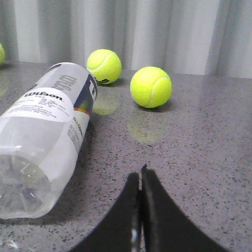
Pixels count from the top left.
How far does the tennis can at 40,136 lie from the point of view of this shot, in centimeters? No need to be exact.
Depth: 19 cm.
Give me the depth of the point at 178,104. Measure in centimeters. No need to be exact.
It's about 44 cm away.
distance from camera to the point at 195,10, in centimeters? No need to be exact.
About 58 cm from the camera.
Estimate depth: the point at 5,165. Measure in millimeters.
Roughly 181 mm from the viewpoint.
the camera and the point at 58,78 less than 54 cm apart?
Yes.
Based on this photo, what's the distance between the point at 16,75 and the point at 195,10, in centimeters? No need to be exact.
Best guess: 41 cm.
